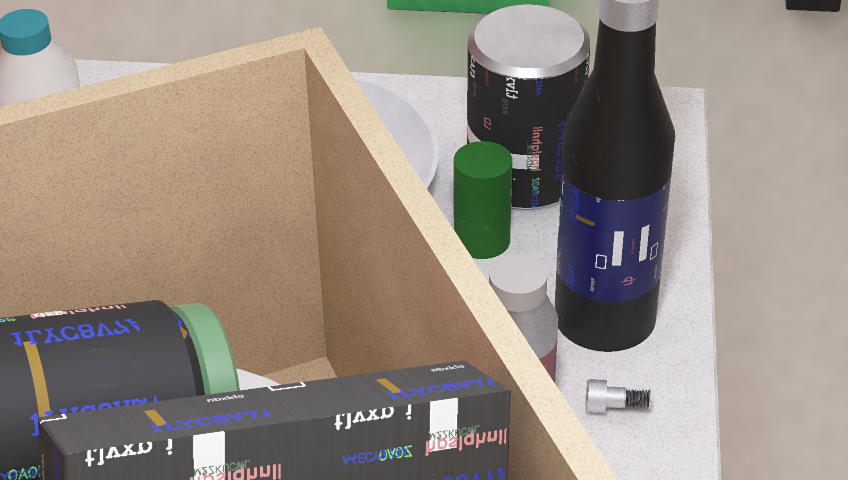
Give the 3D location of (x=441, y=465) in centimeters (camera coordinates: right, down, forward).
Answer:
(0.7, 8.6, 67.8)

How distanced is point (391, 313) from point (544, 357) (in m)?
0.113

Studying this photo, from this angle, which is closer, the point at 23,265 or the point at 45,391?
the point at 45,391

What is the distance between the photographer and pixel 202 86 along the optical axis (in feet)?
2.825

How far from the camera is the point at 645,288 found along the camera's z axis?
3.265ft

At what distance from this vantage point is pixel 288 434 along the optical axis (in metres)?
0.646

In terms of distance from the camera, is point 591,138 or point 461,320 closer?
point 461,320

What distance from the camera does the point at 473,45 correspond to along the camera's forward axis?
3.479 ft

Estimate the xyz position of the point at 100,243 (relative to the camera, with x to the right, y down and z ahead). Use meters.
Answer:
(-0.164, 0.002, 0.898)

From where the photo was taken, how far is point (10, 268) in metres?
0.885

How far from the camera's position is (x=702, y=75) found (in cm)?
243.0

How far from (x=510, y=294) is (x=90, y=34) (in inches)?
68.13

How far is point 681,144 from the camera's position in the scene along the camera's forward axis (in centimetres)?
116.0

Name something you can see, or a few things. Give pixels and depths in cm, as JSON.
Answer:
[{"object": "can", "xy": [526, 92], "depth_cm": 104.7}, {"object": "cylinder", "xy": [483, 198], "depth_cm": 104.8}]

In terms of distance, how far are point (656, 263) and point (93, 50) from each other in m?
1.640

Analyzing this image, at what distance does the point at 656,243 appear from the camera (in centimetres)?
97.8

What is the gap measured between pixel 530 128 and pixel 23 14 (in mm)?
313

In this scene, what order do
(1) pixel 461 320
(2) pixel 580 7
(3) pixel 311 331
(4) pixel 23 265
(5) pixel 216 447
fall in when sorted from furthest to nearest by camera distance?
(2) pixel 580 7 > (3) pixel 311 331 > (4) pixel 23 265 > (1) pixel 461 320 > (5) pixel 216 447
